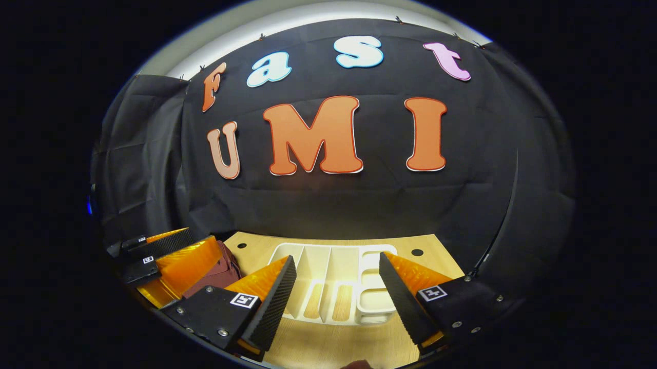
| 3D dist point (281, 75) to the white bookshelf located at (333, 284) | 88.5 centimeters |
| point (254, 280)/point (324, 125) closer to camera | point (254, 280) |
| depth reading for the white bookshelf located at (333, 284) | 44.6 centimeters |
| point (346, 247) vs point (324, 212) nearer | point (346, 247) |
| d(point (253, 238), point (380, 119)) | 87.2 centimeters |
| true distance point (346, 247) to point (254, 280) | 35.9 centimeters |
